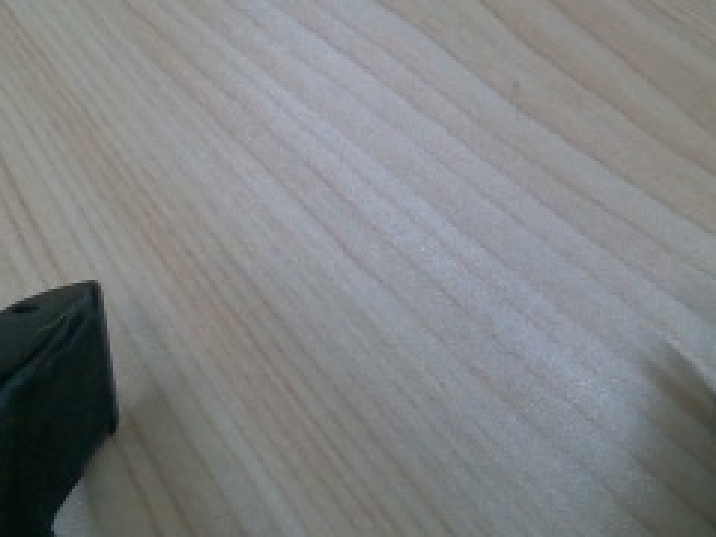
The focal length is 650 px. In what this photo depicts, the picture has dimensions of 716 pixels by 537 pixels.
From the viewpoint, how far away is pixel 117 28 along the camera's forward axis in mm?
133

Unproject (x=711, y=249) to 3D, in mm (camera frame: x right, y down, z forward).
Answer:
(60, -3, 109)

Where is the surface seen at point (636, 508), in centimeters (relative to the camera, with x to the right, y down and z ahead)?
(3.9, 3.4, 9.1)

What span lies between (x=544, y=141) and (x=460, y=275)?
0.033 m

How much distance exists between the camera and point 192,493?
0.092 m

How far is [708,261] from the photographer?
108 millimetres

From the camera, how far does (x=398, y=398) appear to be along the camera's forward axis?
0.098 m

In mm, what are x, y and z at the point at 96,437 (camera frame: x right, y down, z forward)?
(-36, 23, 90)

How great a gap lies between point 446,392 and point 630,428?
0.028 m

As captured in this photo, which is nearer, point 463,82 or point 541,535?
point 541,535

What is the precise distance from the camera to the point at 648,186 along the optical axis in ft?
0.377

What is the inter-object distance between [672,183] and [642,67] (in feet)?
0.091

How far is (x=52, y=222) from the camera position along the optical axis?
112 mm

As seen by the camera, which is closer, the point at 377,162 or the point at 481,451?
the point at 481,451

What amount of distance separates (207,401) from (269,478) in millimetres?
15

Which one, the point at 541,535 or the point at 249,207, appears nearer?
the point at 541,535

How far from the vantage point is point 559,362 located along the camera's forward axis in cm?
10.1

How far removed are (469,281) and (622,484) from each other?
37mm

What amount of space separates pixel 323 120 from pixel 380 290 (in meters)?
0.037

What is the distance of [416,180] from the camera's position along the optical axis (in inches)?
4.56

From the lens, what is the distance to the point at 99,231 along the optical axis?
111mm
